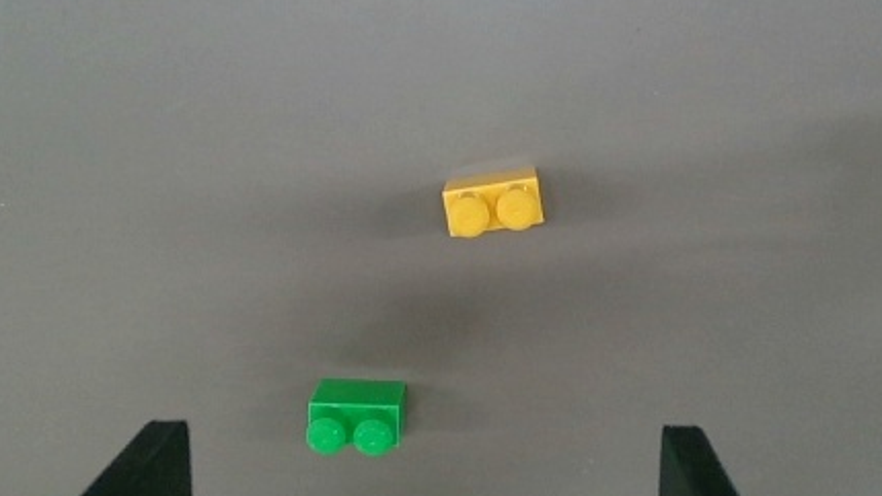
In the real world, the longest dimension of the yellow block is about 0.060 meters.
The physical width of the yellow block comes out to 0.034 meters.
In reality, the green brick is 0.063 meters wide.
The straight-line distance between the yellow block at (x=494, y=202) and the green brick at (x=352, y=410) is 0.175 meters.
